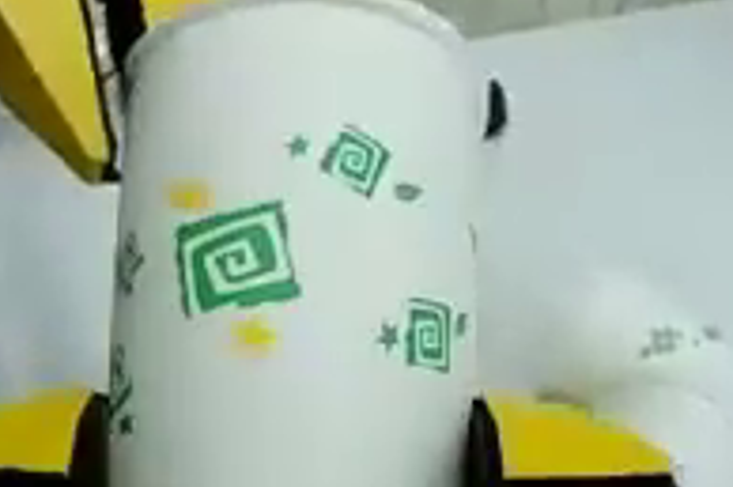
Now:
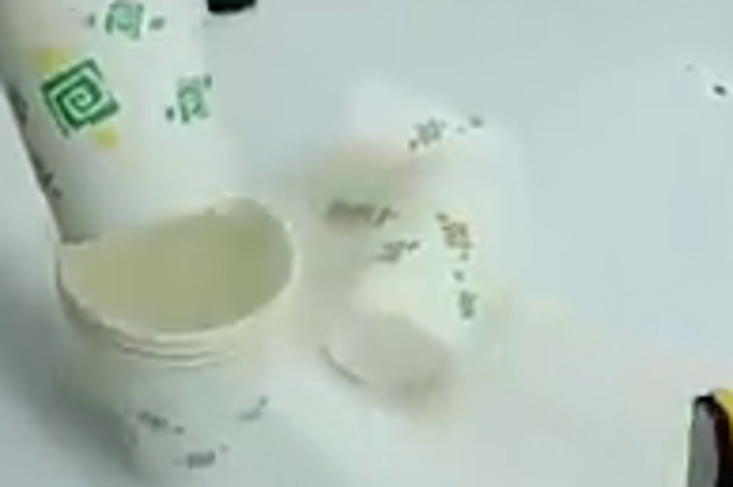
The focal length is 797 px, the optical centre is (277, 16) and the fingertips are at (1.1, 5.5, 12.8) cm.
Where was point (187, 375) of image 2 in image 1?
out of view
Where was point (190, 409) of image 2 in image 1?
out of view
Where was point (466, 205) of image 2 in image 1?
[683, 434]
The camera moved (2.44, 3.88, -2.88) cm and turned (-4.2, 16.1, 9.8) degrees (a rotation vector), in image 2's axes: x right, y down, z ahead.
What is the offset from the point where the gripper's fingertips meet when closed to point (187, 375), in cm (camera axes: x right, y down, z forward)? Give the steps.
In image 1: out of view, so can't triangulate
Depth ≈ 21.0 cm
Right of the camera ≈ -2.6 cm
Down from the camera ≈ 10.3 cm
Offset = (right, down, depth) - fingertips = (-2.6, 10.3, 21.0) - (1.1, 5.5, 12.8) = (-3.7, 4.8, 8.2) cm
If I closed now, would that point be between the fingertips? no
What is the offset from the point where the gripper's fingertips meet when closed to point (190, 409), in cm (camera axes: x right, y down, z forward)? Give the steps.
In image 1: out of view, so can't triangulate
Depth ≈ 21.9 cm
Right of the camera ≈ -2.6 cm
Down from the camera ≈ 11.9 cm
Offset = (right, down, depth) - fingertips = (-2.6, 11.9, 21.9) - (1.1, 5.5, 12.8) = (-3.7, 6.4, 9.1) cm
If I closed now, would that point be between the fingertips? no
